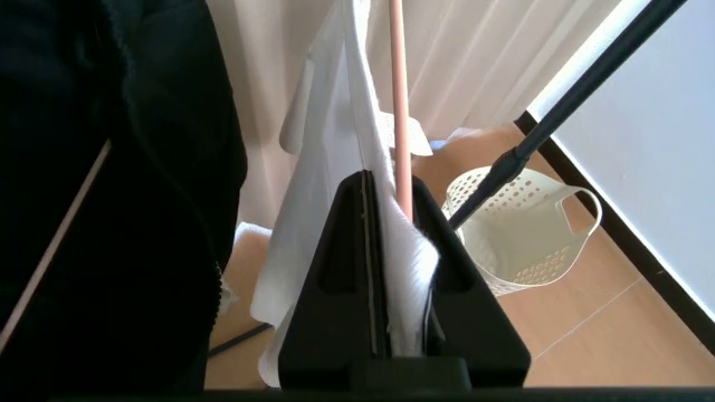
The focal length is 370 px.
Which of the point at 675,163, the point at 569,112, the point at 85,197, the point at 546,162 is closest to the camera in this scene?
the point at 85,197

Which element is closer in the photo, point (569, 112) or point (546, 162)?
point (569, 112)

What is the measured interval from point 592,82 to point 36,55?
36.9cm

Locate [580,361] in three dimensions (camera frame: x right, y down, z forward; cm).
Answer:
(67.2, 48.7, 106.7)

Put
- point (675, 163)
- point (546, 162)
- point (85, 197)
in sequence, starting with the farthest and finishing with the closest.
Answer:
point (546, 162), point (675, 163), point (85, 197)

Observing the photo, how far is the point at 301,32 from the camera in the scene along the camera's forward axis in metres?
0.639

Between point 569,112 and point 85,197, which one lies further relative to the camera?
point 569,112

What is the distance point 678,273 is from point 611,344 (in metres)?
0.321

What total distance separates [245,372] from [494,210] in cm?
89.4

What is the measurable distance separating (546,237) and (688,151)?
450 millimetres

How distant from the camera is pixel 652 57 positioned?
1.002 metres

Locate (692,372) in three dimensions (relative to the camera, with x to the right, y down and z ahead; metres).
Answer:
(1.008, 0.524, 1.077)

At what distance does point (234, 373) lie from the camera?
39.34 inches

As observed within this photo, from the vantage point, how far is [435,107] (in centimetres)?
103.7

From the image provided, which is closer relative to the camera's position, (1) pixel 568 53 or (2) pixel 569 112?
(2) pixel 569 112

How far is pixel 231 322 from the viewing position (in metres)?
1.047

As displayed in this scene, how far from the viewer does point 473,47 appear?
0.847 m

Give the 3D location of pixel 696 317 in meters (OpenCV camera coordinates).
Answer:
(1.068, 0.377, 1.125)

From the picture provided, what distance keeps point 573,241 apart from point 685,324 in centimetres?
59.3

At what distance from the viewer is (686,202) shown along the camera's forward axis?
3.458 feet

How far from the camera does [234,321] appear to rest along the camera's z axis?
41.29 inches

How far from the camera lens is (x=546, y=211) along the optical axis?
1.052 metres

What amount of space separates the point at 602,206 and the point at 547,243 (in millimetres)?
429
